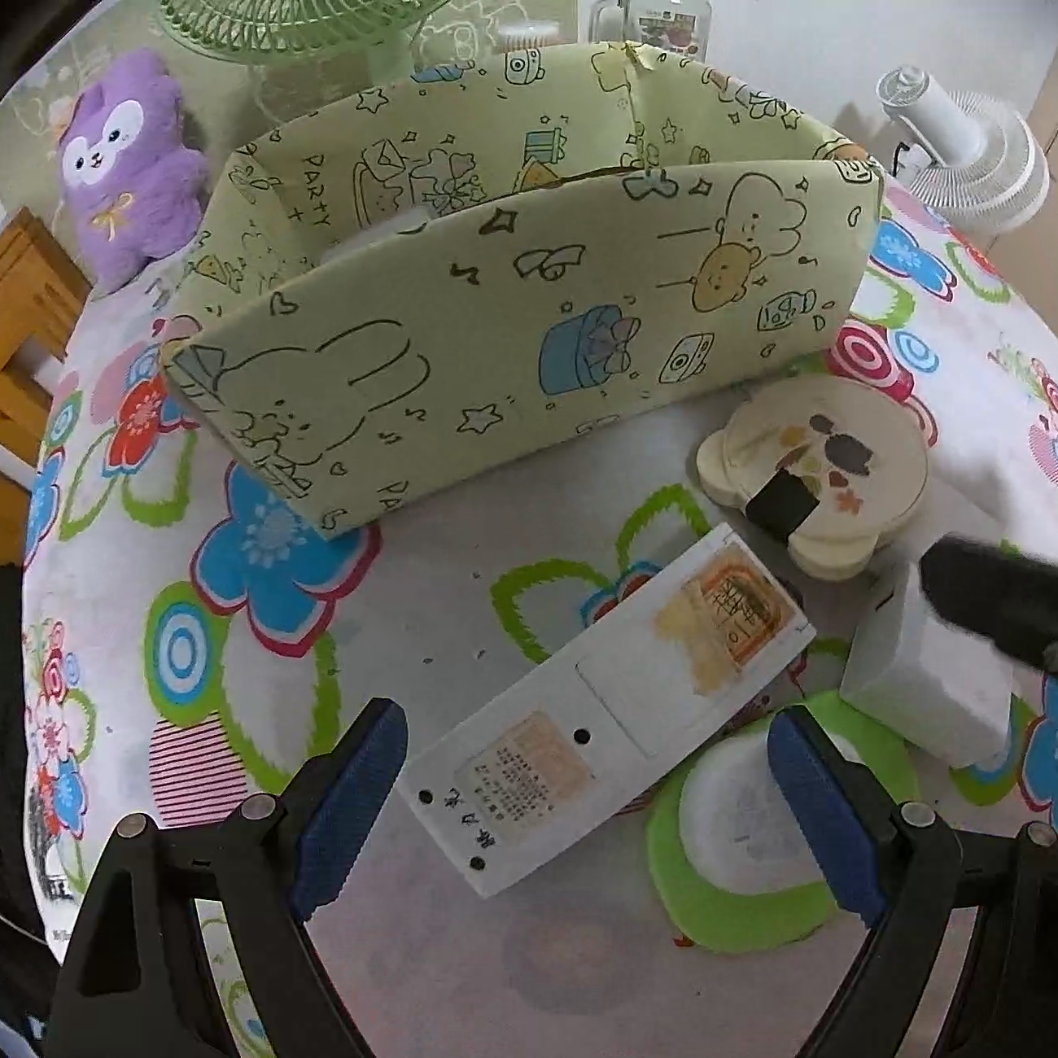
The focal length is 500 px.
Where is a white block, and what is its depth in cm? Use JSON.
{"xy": [630, 696], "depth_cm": 12.6}
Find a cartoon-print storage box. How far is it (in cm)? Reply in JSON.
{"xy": [612, 229], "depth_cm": 8.8}
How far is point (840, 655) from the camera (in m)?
0.149
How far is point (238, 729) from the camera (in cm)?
13.9
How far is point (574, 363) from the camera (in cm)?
12.6
